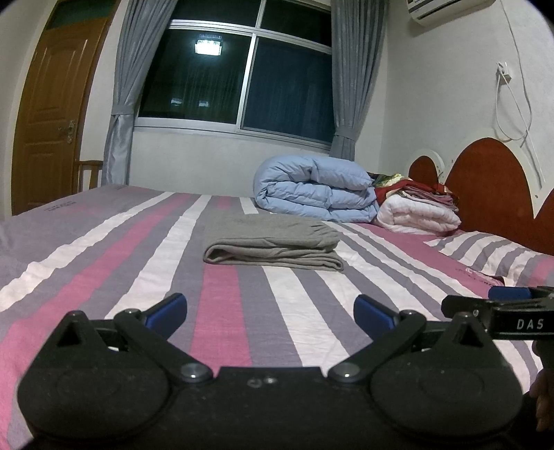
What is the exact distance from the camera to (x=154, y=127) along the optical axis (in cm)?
166.2

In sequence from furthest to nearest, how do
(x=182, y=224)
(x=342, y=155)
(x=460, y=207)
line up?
(x=342, y=155) → (x=460, y=207) → (x=182, y=224)

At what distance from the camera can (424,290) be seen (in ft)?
1.44

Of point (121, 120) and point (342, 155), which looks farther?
point (342, 155)

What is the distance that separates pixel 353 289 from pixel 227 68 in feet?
6.45

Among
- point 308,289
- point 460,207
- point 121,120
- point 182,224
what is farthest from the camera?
point 121,120

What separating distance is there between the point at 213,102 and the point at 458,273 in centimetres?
189.6

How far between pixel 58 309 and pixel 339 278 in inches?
17.91

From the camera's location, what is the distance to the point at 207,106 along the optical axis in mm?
1750

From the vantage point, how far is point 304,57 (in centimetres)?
179.1

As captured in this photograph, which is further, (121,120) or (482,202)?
(121,120)

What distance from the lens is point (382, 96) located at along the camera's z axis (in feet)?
6.36

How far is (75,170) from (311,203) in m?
1.77

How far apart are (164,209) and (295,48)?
1.83 meters

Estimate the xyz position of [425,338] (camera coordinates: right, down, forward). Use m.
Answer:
(0.059, 0.039, 0.081)

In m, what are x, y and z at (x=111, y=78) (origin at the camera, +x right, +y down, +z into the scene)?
(-1.223, -1.197, 1.397)

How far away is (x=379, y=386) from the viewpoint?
0.05 meters

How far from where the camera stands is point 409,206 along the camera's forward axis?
1.07 m

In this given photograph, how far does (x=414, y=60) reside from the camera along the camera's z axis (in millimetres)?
1475

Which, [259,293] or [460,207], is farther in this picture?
[460,207]

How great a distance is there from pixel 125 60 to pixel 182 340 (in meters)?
2.00

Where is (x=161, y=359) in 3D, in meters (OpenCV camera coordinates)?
(-0.031, 0.035, 0.062)

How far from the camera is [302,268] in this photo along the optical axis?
0.49 meters
